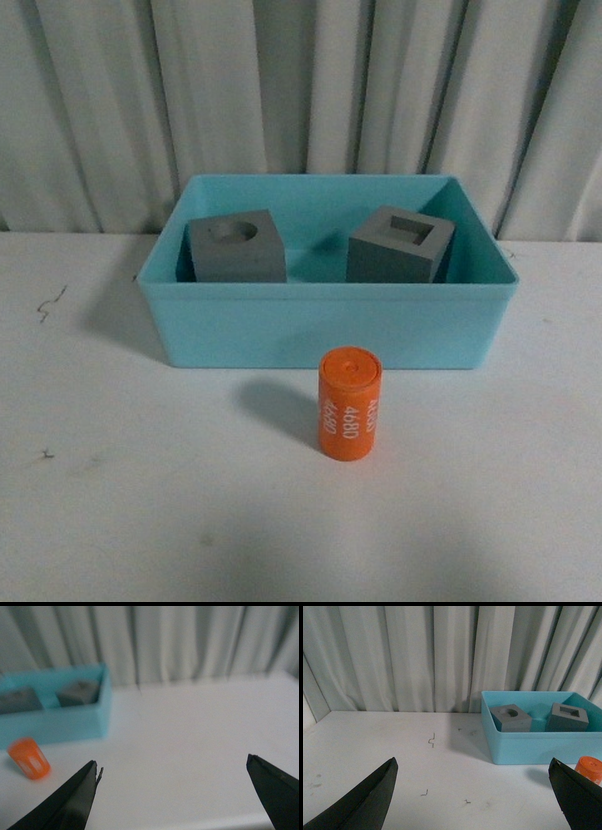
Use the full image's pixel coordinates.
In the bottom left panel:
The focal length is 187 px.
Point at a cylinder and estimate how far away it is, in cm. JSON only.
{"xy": [29, 758], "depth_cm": 33.8}
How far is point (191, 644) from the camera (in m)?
0.582
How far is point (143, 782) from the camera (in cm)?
37.4
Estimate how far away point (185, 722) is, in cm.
51.9
